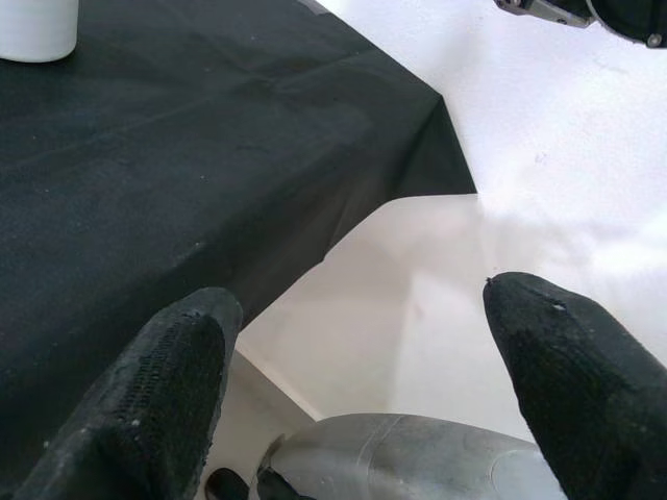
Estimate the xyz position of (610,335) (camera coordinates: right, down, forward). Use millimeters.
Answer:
(45, 14, 70)

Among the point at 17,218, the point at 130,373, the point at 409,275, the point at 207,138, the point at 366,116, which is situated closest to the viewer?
the point at 130,373

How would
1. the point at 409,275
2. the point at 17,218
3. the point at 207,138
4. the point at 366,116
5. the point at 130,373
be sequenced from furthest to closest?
the point at 409,275
the point at 366,116
the point at 207,138
the point at 17,218
the point at 130,373

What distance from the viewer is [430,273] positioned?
579 mm

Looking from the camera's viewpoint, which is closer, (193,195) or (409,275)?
(193,195)

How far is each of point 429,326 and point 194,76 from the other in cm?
45.4

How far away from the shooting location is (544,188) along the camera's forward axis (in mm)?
461

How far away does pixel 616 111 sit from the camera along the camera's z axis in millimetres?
401

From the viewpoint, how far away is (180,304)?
87 millimetres

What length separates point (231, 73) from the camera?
0.365m

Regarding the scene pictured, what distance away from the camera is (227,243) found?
0.844 ft

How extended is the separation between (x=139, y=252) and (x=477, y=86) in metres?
0.395

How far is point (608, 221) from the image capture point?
1.437 ft

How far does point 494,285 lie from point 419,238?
1.546 feet

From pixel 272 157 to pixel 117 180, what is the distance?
11.1cm

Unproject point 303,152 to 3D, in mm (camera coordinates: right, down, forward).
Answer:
(-27, -77, 336)

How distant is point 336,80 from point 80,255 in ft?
1.053

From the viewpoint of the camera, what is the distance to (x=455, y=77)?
473mm

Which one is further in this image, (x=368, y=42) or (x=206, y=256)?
(x=368, y=42)

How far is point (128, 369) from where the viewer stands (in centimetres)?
6.7

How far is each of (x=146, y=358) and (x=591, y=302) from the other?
0.262 feet

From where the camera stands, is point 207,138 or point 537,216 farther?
point 537,216

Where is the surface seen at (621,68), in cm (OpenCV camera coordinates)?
(25.9, -16.6, 38.4)
